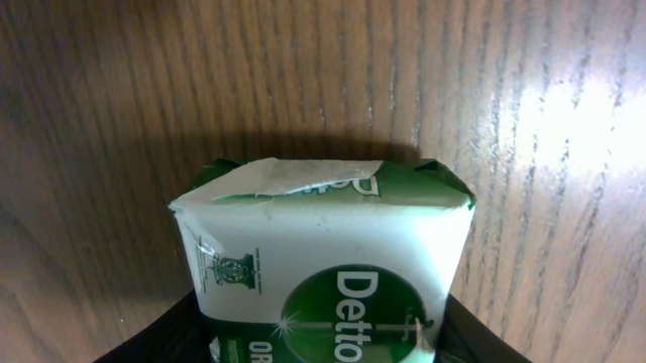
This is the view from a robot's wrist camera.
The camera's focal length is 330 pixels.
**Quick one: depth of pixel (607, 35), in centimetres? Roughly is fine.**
I'd estimate 7 cm.

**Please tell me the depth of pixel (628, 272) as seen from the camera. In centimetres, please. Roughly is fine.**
9 cm from the camera.

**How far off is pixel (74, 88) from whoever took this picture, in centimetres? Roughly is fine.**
Its depth is about 7 cm.

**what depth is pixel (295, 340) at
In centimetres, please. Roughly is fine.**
7 cm from the camera.

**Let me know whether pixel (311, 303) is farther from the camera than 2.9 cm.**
yes

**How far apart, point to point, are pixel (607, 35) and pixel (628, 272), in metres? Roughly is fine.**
About 0.07 m, straight-line.

